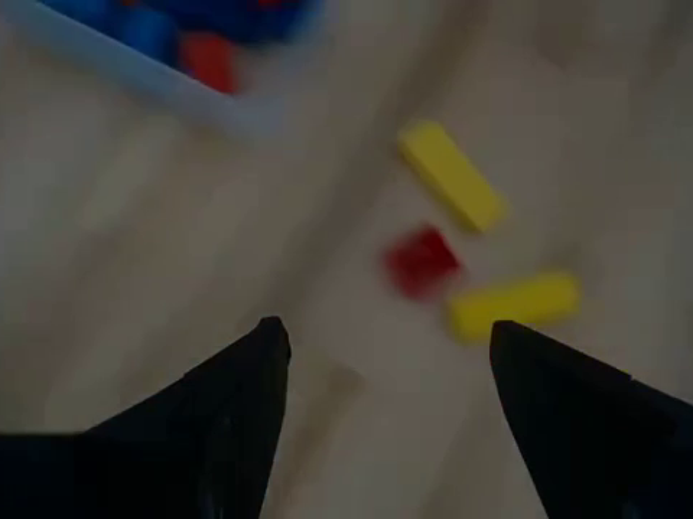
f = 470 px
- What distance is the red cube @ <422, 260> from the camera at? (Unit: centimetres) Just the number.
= 25.3
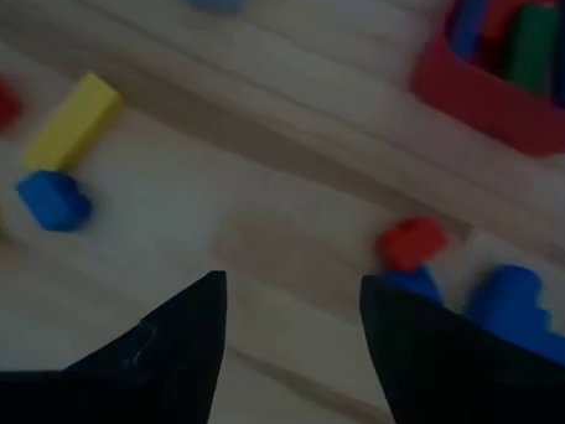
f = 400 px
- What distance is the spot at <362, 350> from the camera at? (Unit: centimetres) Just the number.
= 25.8
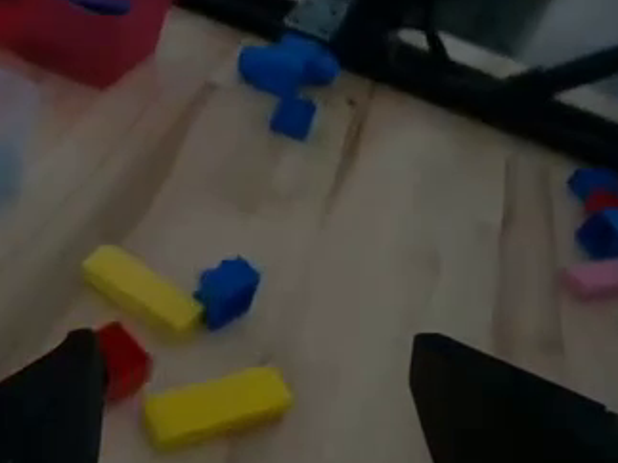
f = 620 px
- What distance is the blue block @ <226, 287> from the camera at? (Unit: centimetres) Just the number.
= 34.3
